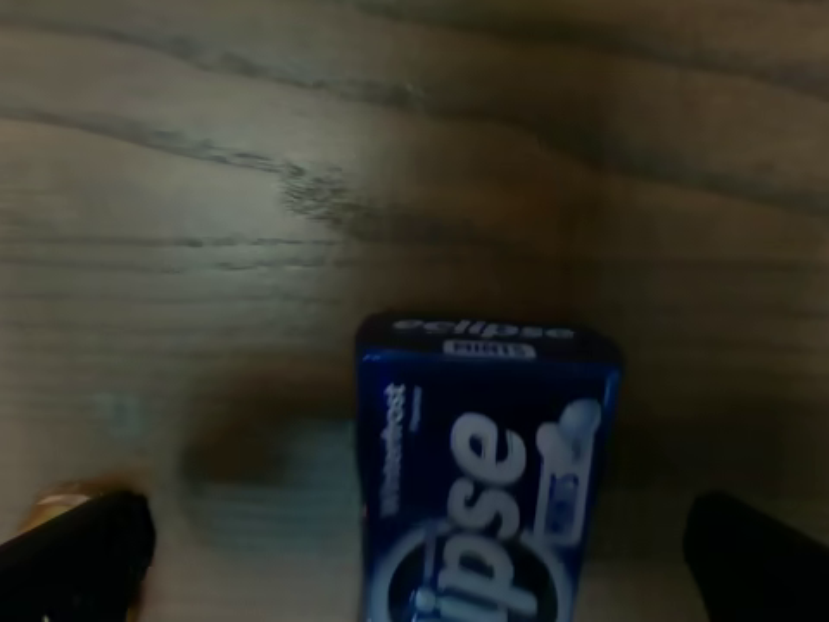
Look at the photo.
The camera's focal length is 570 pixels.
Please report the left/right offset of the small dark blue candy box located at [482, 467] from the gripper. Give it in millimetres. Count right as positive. 8
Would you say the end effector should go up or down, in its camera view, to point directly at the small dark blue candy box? up
